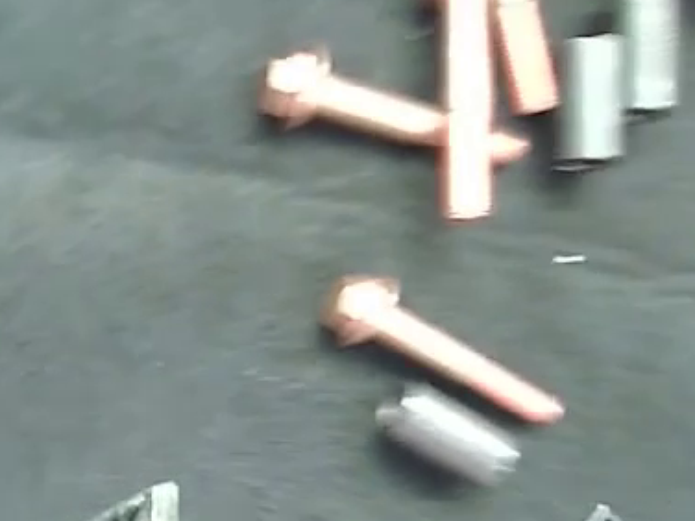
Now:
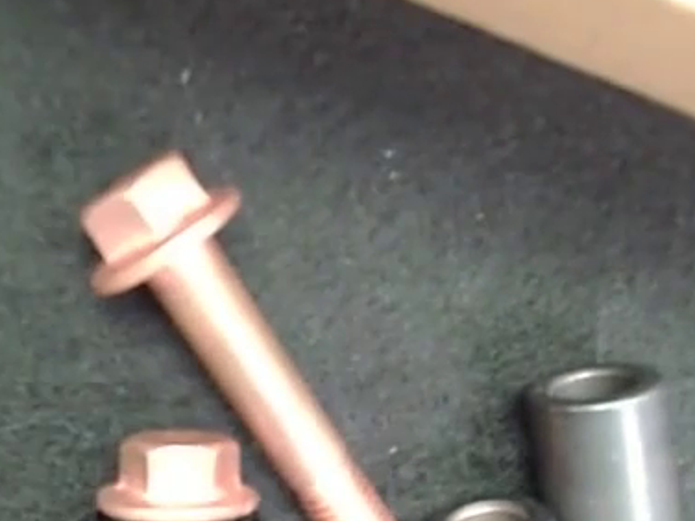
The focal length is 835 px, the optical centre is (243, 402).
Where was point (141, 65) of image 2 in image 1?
out of view
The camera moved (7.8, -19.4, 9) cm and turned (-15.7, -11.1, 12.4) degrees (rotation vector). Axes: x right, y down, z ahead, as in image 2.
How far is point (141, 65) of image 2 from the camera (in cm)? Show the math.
Match in image 1: out of view, so can't triangulate
Depth ≈ 11.6 cm
